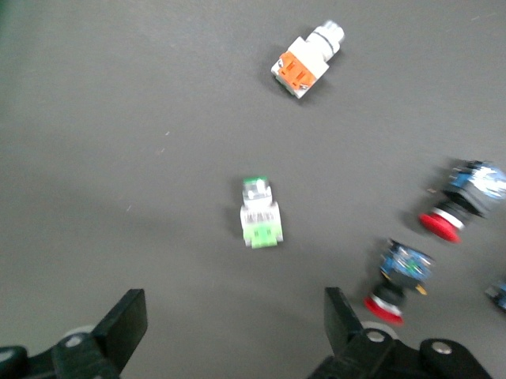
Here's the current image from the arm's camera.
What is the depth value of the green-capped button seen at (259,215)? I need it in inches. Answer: Looks like 11.1 in.
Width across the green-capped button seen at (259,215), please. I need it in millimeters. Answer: Approximately 36 mm.
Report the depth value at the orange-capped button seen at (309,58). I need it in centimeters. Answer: Close to 26.1 cm.
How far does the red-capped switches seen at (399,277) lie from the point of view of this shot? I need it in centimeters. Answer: Estimated at 29.2 cm.
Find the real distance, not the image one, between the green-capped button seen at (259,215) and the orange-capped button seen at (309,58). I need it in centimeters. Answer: That's roughly 14.4 cm.
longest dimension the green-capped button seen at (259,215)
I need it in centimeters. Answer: 6.5 cm end to end.
